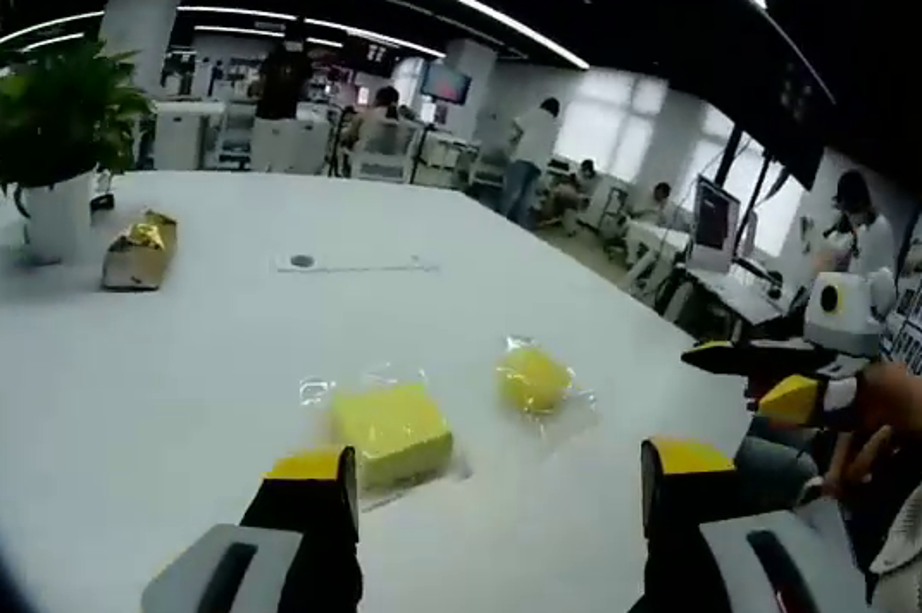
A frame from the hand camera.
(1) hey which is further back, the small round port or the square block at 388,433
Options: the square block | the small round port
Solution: the small round port
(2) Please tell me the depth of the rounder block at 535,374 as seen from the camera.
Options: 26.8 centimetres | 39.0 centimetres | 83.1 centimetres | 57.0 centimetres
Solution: 39.0 centimetres
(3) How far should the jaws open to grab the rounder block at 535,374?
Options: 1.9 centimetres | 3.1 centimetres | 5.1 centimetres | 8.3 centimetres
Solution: 8.3 centimetres
